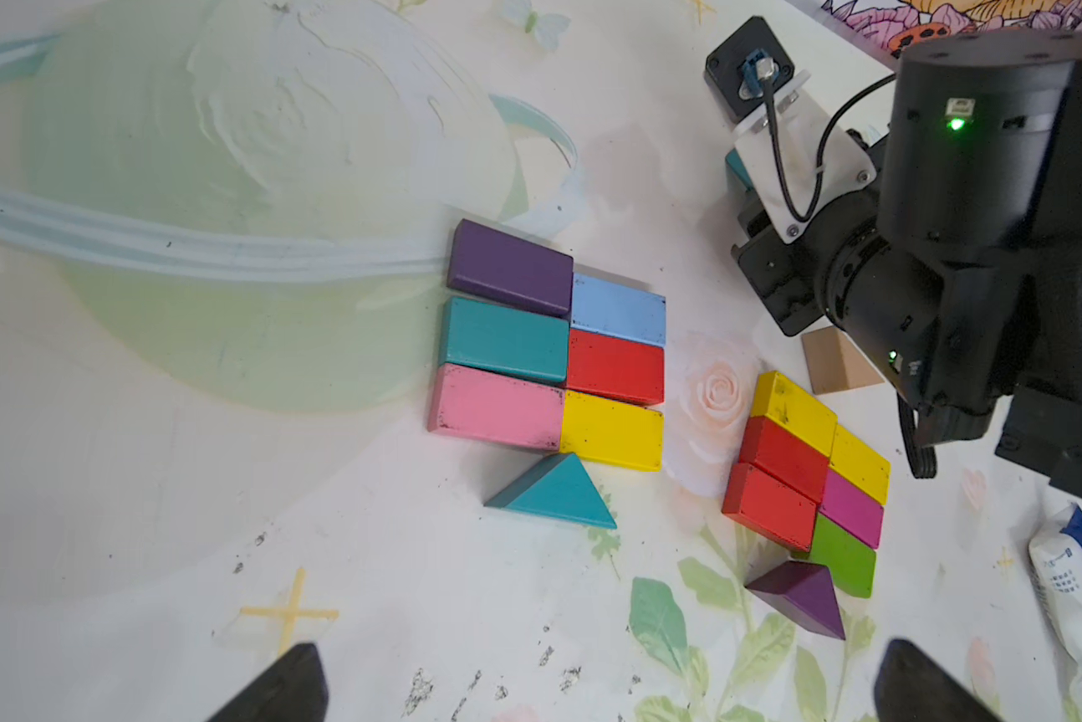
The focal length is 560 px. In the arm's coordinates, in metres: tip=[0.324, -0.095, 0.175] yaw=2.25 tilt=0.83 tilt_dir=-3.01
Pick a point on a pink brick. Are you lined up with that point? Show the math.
Pink brick: pixel (488, 407)
Going straight down, the gripper lands at: (408, 565)
Offset right in the picture ≈ 0.028 m
Offset up in the picture ≈ 0.063 m
Picture right, in the arm's axes = (cos(yaw), sin(yaw)) = (cos(2.25), sin(2.25)) = (-0.628, 0.778)
Picture up, in the arm's axes = (-sin(yaw), cos(yaw)) = (-0.778, -0.628)
Move = offset right × picture right + offset up × picture up = 0.028 × (-0.628, 0.778) + 0.063 × (-0.778, -0.628) = (-0.067, -0.018) m
Target = tip + move = (0.324, -0.095) + (-0.067, -0.018) = (0.257, -0.113) m
Distance to move = √((-0.067)² + (-0.018)²) = 0.069 m
Lined up (within 0.02 m)? 0.069 ≥ 0.02, so no
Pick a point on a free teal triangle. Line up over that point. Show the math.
Free teal triangle: pixel (555, 491)
Going straight down, the gripper lands at: (408, 565)
Offset right in the picture ≈ 0.055 m
Offset up in the picture ≈ 0.029 m
Picture right, in the arm's axes = (cos(yaw), sin(yaw)) = (cos(2.25), sin(2.25)) = (-0.628, 0.778)
Picture up, in the arm's axes = (-sin(yaw), cos(yaw)) = (-0.778, -0.628)
Move = offset right × picture right + offset up × picture up = 0.055 × (-0.628, 0.778) + 0.029 × (-0.778, -0.628) = (-0.057, 0.025) m
Target = tip + move = (0.324, -0.095) + (-0.057, 0.025) = (0.267, -0.070) m
Distance to move = √((-0.057)² + 0.025²) = 0.062 m
Lined up to begin with (within 0.02 m)? 0.062 ≥ 0.02, so no
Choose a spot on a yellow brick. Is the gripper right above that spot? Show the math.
Yellow brick: pixel (611, 432)
Going straight down, the gripper lands at: (408, 565)
Offset right in the picture ≈ 0.093 m
Offset up in the picture ≈ 0.057 m
Picture right, in the arm's axes = (cos(yaw), sin(yaw)) = (cos(2.25), sin(2.25)) = (-0.628, 0.778)
Picture up, in the arm's axes = (-sin(yaw), cos(yaw)) = (-0.778, -0.628)
Move = offset right × picture right + offset up × picture up = 0.093 × (-0.628, 0.778) + 0.057 × (-0.778, -0.628) = (-0.103, 0.037) m
Target = tip + move = (0.324, -0.095) + (-0.103, 0.037) = (0.221, -0.058) m
Distance to move = √((-0.103)² + 0.037²) = 0.109 m
Lined up (within 0.02 m)? 0.109 ≥ 0.02, so no
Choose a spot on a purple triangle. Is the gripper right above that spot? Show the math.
Purple triangle: pixel (795, 589)
Going straight down, the gripper lands at: (408, 565)
Offset right in the picture ≈ 0.204 m
Offset up in the picture ≈ -0.021 m
Picture right, in the arm's axes = (cos(yaw), sin(yaw)) = (cos(2.25), sin(2.25)) = (-0.628, 0.778)
Picture up, in the arm's axes = (-sin(yaw), cos(yaw)) = (-0.778, -0.628)
Move = offset right × picture right + offset up × picture up = 0.204 × (-0.628, 0.778) + (-0.021) × (-0.778, -0.628) = (-0.112, 0.172) m
Target = tip + move = (0.324, -0.095) + (-0.112, 0.172) = (0.212, 0.077) m
Distance to move = √((-0.112)² + 0.172²) = 0.205 m
Lined up (within 0.02 m)? 0.205 ≥ 0.02, so no
